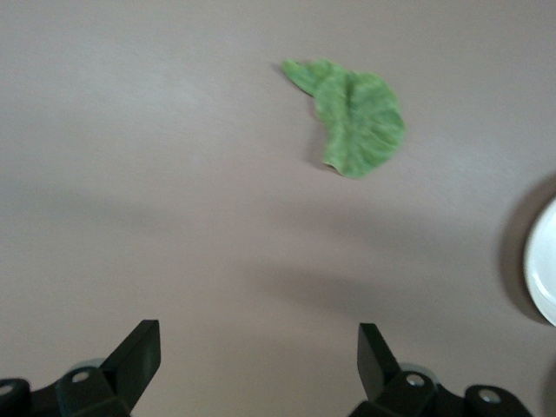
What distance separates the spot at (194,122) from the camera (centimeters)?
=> The depth is 35.5 centimeters.
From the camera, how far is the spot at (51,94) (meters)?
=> Looks like 0.346 meters.
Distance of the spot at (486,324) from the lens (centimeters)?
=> The depth is 40.7 centimeters.
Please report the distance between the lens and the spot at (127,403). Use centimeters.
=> That's 11.9 centimeters.
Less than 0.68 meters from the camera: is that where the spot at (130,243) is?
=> Yes
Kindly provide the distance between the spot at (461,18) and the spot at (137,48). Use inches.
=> 13.1 inches or so.
